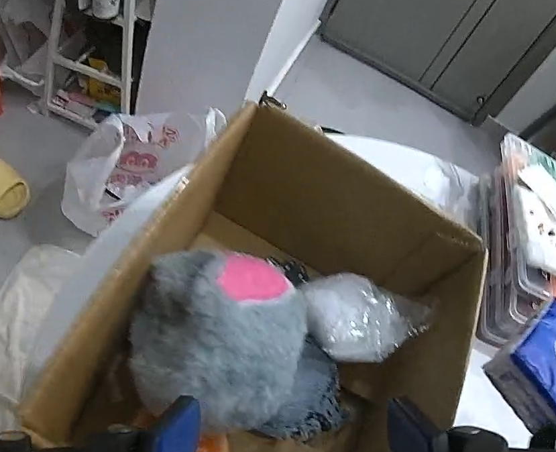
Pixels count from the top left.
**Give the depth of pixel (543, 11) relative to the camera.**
1.452 meters

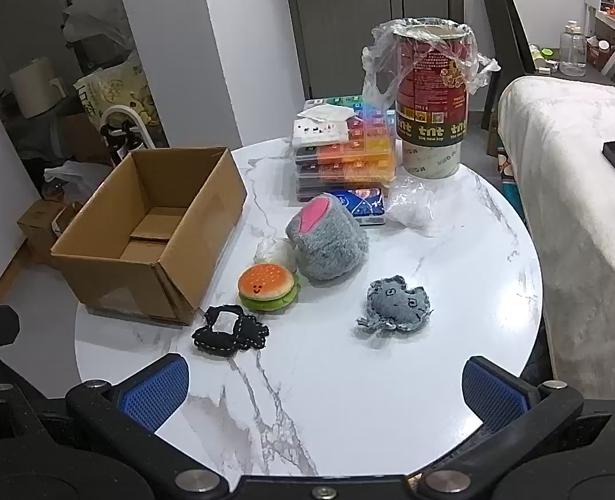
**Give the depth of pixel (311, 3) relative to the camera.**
1.723 meters

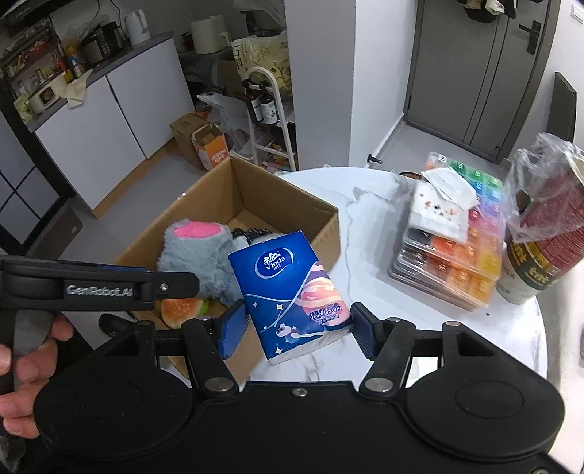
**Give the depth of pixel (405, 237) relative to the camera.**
0.287 meters

